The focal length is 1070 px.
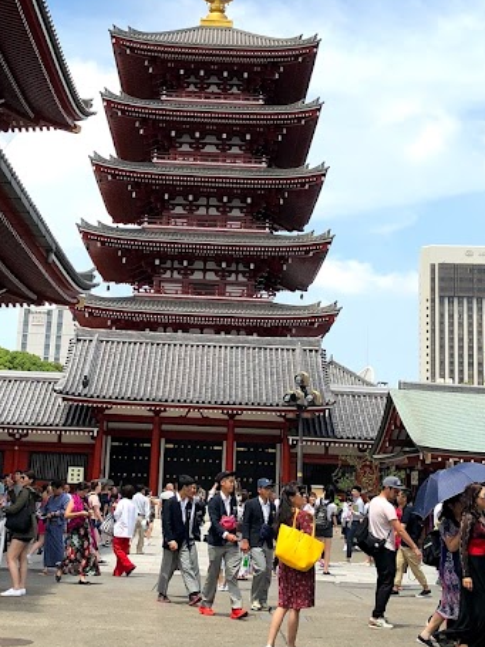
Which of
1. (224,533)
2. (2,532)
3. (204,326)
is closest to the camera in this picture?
(224,533)

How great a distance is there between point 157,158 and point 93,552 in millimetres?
27745

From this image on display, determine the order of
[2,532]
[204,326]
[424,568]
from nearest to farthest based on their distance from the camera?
[2,532]
[424,568]
[204,326]

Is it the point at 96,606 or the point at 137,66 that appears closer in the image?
the point at 96,606

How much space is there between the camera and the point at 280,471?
121 ft

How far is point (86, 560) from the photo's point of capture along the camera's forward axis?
651 inches

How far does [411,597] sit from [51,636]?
7.96 m

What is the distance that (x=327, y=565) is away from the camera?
21.9 m

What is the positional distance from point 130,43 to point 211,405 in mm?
15215

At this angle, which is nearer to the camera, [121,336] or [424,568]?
[424,568]

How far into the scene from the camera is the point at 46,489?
61.8 ft

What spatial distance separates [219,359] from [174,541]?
23.8 meters

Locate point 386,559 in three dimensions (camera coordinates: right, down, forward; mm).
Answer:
(1644, 2695, 12617)

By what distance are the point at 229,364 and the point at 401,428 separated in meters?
8.24

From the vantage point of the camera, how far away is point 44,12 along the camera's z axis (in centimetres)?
1799

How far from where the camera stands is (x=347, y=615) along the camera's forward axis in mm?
13927

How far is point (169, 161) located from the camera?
42.0 metres

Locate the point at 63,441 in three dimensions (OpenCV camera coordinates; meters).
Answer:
(-6.30, 4.12, 37.86)

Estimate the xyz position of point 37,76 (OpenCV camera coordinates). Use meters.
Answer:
(-4.03, -4.87, 20.65)

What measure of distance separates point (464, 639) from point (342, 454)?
28.2 m

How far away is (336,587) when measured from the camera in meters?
18.2

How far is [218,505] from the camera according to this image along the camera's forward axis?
12922 mm
